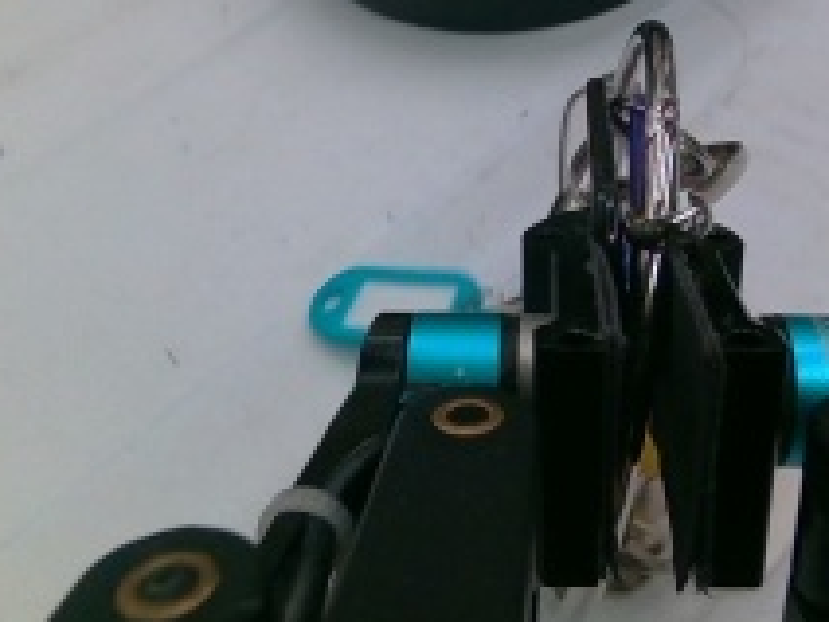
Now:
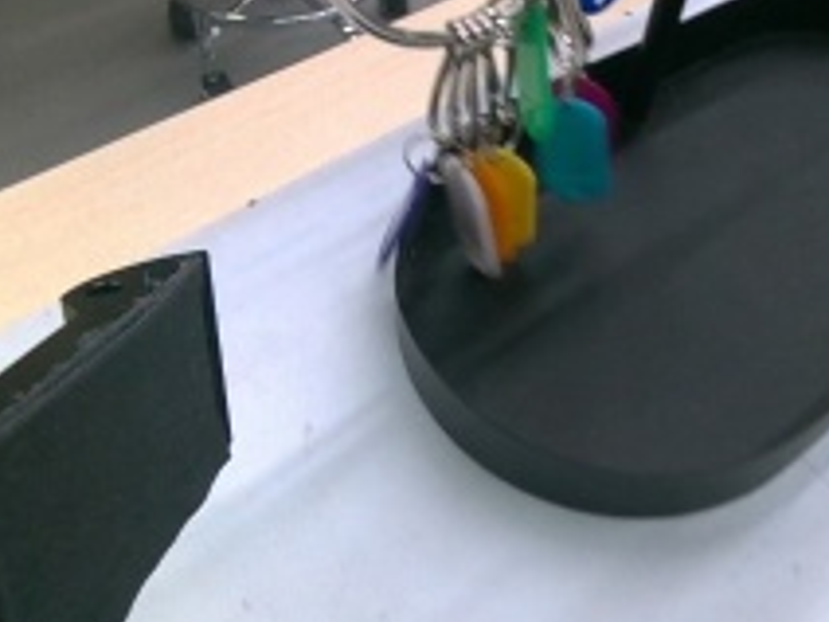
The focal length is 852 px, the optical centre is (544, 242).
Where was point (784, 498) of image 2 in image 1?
[652, 7]
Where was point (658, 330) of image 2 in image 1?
out of view
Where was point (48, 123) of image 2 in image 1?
hidden
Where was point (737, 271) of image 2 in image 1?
out of view
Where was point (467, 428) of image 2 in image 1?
out of view
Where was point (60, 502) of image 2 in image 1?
on the gripper
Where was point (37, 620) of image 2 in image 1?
on the gripper
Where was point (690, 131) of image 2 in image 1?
out of view
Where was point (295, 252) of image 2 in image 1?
out of view
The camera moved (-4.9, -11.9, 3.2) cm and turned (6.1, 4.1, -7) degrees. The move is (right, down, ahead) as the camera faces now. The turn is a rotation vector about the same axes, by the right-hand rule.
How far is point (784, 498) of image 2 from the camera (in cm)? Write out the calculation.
In image 1: (652, 7)
Lens distortion: small
Without the rotation = (652, 7) rotated by (-6.1, -4.1, 7) degrees = (610, 114)
Parallax in y = 114 - 498 = -384 px
Pixels from centre = 114 - 242 = -128 px
Depth = (focal length · move down - pixels from centre · move ahead) / parallax = (852 · (-11.9) - (-128) · 3.2) / (-384) = (-10138.8 - (-409.6)) / (-384) = -9729.2 / (-384) = 25.3 cm
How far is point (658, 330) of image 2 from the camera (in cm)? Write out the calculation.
In image 1: out of view, so can't triangulate
Depth ≈ 28.7 cm
